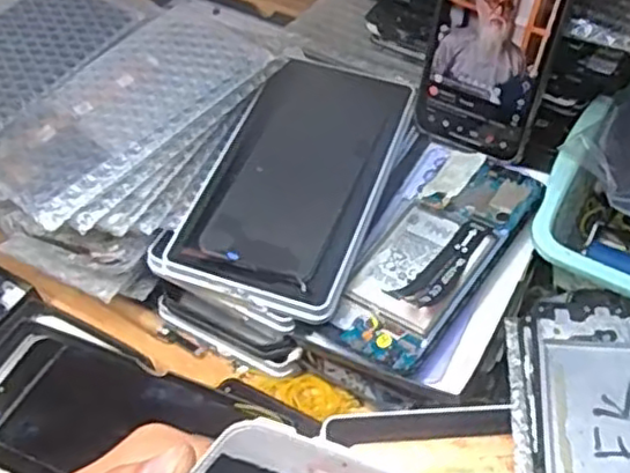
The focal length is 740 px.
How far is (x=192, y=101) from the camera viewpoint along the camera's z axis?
463 millimetres

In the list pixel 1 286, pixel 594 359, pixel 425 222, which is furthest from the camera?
pixel 1 286

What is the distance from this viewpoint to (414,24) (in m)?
0.49

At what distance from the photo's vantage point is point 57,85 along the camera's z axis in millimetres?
482

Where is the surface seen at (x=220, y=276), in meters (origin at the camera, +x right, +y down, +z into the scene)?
(-0.052, 0.022, 0.418)

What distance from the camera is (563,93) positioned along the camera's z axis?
46.1cm

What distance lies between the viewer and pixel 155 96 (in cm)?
46.8

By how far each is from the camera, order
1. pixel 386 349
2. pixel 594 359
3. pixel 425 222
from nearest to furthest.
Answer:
pixel 594 359
pixel 386 349
pixel 425 222

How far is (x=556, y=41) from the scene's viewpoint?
0.42 meters

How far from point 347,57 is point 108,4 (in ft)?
0.55

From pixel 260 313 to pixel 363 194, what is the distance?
96 millimetres

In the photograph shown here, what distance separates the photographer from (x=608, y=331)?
0.36 metres

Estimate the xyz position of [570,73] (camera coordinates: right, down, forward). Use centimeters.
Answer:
(15.9, -10.2, 44.7)

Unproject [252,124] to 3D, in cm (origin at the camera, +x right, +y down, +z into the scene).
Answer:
(-4.0, -7.4, 49.2)

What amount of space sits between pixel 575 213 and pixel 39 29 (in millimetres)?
369

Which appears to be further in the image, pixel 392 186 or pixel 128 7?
pixel 128 7

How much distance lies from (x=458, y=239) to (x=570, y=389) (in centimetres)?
11.9

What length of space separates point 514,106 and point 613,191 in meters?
0.08

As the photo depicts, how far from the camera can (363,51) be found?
0.52 meters

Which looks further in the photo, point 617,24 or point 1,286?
point 1,286

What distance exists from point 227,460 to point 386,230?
24.9cm

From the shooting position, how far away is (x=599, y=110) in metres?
0.47

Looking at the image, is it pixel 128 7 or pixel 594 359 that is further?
pixel 128 7
